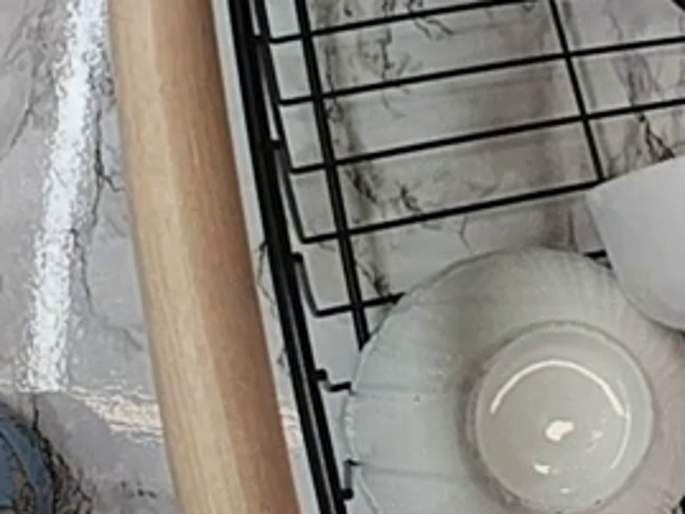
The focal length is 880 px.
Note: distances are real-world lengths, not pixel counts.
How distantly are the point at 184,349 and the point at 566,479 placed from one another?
13.8 centimetres

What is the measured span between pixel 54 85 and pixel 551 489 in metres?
0.250

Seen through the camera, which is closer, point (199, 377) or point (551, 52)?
point (199, 377)

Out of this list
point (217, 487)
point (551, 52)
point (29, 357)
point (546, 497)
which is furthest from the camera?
point (551, 52)

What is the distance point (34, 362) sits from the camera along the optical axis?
1.069 feet

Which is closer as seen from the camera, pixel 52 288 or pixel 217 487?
pixel 217 487

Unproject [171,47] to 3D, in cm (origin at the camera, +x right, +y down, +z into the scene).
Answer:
(-2.8, -3.3, 13.6)

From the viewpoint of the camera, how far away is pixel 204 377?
128 mm

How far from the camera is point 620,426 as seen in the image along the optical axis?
9.09 inches

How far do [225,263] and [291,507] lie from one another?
0.126 feet

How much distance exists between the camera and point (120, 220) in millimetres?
336

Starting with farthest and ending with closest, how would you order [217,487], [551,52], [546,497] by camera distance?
[551,52] > [546,497] > [217,487]

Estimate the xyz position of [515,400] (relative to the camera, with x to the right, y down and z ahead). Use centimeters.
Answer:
(4.6, 3.9, 23.3)

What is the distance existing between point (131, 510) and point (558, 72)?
0.242 metres

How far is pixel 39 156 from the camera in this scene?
0.340 meters

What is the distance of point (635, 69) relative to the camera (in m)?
0.347

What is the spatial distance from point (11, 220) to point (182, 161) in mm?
230

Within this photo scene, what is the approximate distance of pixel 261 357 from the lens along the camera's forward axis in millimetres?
132

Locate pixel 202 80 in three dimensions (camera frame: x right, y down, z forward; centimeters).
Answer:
(-2.2, -2.8, 13.7)

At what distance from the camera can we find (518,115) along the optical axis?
344 millimetres

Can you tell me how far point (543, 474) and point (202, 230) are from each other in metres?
0.138

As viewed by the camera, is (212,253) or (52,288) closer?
(212,253)

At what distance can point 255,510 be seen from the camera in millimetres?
126
